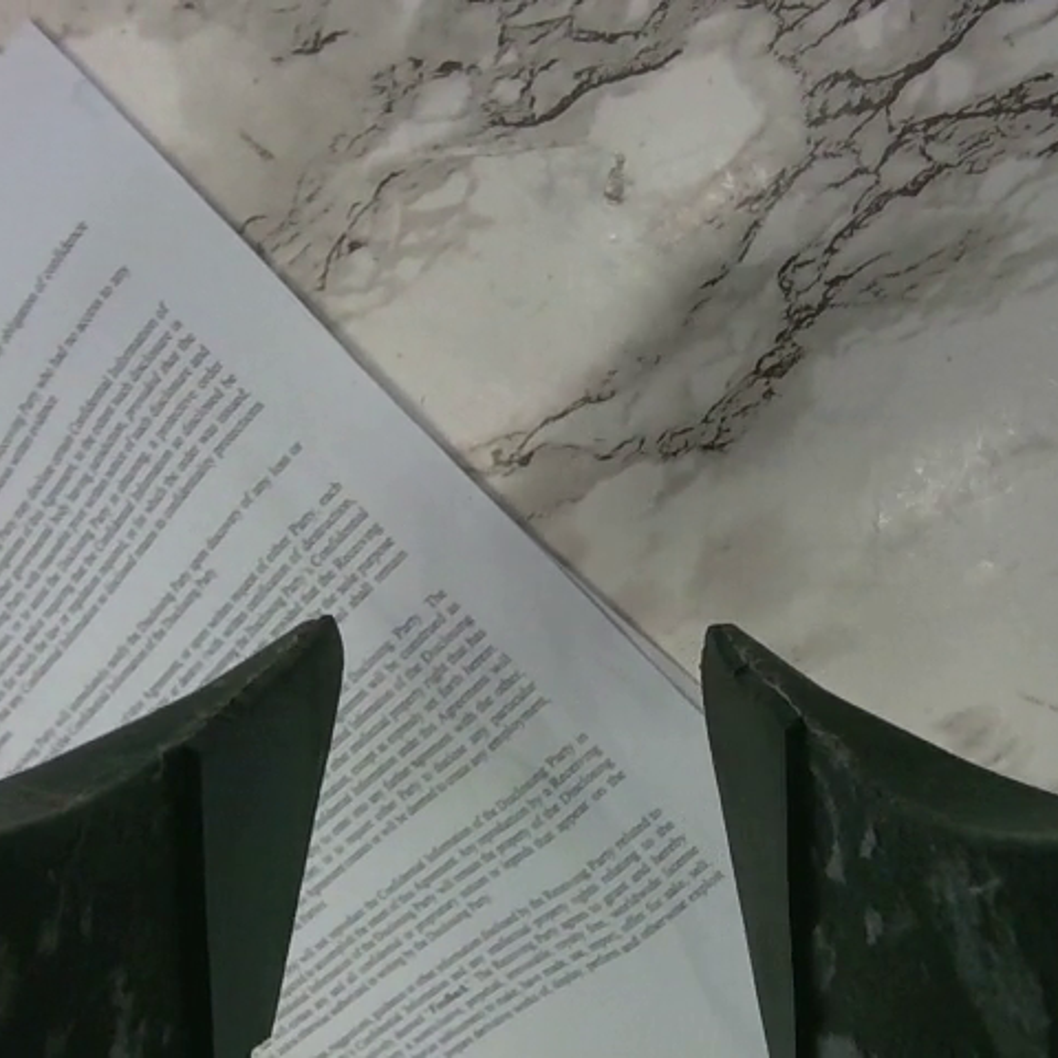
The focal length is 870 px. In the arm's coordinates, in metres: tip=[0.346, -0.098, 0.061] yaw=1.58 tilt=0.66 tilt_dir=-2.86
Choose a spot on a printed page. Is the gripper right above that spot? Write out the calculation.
Printed page: at (131, 468)
Where the gripper would land: (570, 571)
Error right in the image: about -0.109 m
Error up in the image: about 0.022 m
Image right, in the arm's axes = (cos(yaw), sin(yaw)) = (cos(1.58), sin(1.58)) = (-0.009, 1.000)
Image up, in the arm's axes = (-sin(yaw), cos(yaw)) = (-1.000, -0.009)
Move = error right * image right + error up * image up = -0.109 * (-0.009, 1.000) + 0.022 * (-1.000, -0.009) = (-0.021, -0.109) m
Goal = tip + move = (0.346, -0.098) + (-0.021, -0.109) = (0.325, -0.207) m
Distance to move = sqrt((-0.021)^2 + (-0.109)^2) = 0.111 m
Lined up (within 0.02 m)? 0.111 >= 0.02, so no
